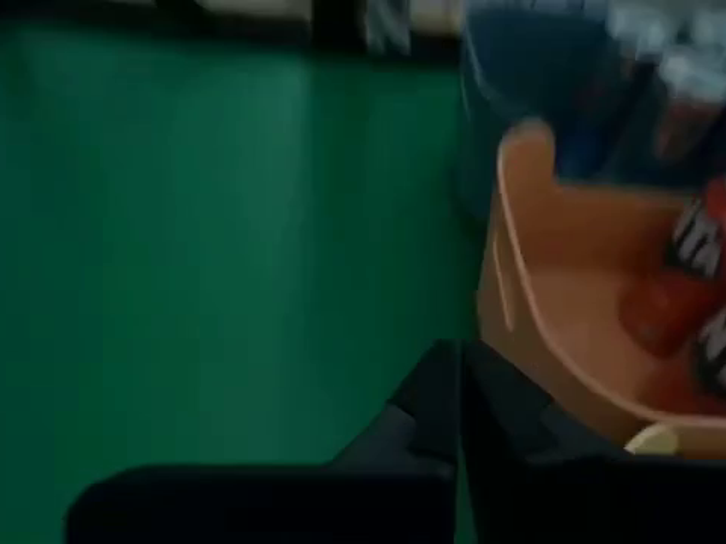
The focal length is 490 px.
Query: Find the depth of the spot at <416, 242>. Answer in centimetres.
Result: Close to 36.7 cm.
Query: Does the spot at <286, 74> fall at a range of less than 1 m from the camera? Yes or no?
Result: yes
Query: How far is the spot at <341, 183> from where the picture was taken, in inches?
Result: Roughly 15.8 in.
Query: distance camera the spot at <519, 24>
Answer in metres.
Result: Somewhere near 0.345 m.
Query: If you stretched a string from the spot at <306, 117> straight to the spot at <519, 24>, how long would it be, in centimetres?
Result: About 19.7 cm apart.
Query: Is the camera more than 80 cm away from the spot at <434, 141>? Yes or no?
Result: no
